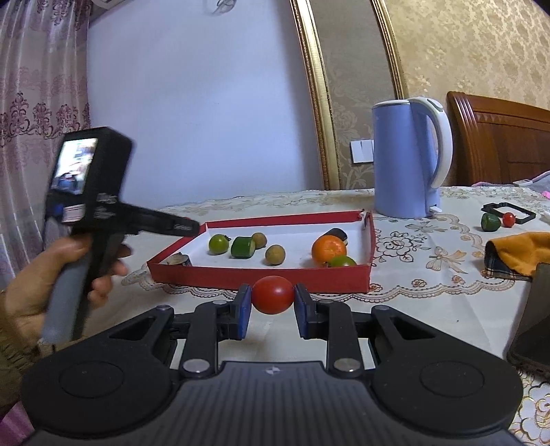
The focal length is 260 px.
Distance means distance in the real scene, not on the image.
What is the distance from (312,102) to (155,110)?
777 millimetres

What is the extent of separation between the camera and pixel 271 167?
1.123 metres

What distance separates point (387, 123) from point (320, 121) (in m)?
0.550

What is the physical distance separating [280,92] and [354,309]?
3.365 ft

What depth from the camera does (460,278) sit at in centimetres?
23.6

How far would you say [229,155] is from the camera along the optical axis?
1131 mm

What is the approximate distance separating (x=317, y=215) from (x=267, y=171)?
2.401ft

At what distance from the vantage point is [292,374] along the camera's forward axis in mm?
54

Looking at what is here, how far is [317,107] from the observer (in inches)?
35.94

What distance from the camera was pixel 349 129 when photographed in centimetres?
93.6

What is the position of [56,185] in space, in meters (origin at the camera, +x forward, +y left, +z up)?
(0.157, 0.181, 0.037)

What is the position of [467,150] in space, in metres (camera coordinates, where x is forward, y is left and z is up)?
(0.805, -0.811, 0.326)

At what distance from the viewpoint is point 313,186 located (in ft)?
3.681

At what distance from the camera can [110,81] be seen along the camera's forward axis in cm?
106.9

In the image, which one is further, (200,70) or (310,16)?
(200,70)

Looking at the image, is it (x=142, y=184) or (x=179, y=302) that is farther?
(x=142, y=184)

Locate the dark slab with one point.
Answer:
(534,321)

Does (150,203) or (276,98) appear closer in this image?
(276,98)
